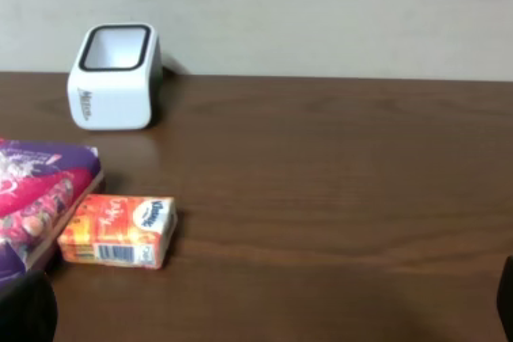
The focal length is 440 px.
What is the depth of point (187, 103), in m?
0.541
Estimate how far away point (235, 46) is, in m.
0.590
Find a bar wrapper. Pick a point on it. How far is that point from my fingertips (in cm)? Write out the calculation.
Where the fingertips would meet: pixel (266, 305), depth ≈ 9.5 cm
Bar wrapper: pixel (118, 228), depth ≈ 30.6 cm
Ahead = object depth - fingertip depth = 30.6 - 9.5 = 21.1 cm
Right of the fingertips ≈ -10.3 cm
Down from the fingertips ≈ 2.4 cm
Total distance = √(ahead² + right² + down²) = √(21.1² + (-10.3)² + 2.4²) = 23.6 cm
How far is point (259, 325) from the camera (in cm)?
27.4
